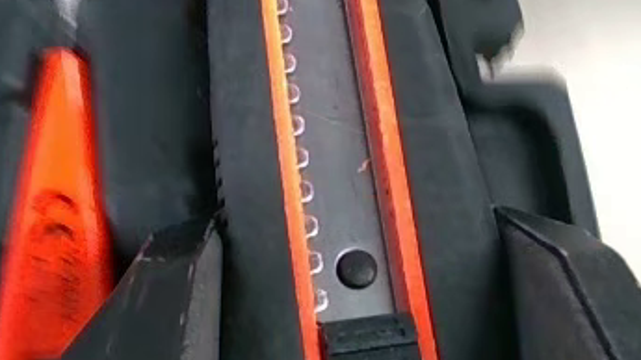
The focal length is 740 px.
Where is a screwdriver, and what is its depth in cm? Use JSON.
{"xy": [58, 264], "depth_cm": 9.3}
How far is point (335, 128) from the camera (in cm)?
10.8
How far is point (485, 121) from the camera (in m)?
0.102
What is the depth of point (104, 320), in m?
0.077
